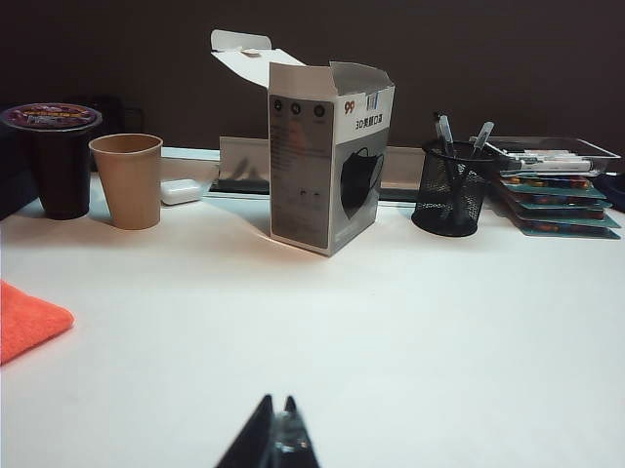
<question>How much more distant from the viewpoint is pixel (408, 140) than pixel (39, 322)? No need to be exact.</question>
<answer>roughly 0.38 metres</answer>
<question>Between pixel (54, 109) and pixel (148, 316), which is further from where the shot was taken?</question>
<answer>pixel (54, 109)</answer>
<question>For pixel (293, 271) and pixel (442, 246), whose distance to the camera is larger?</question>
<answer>pixel (442, 246)</answer>
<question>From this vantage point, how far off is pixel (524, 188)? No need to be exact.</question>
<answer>roughly 0.59 metres</answer>
